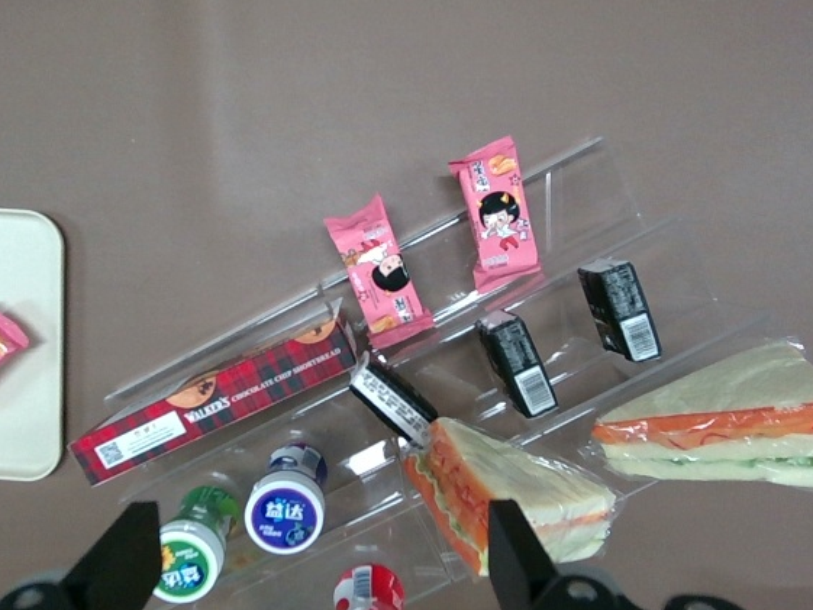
Query: how far is the sandwich at pixel <720, 429> away from the gripper tips
(in inches) Just the number.
Result: 11.4
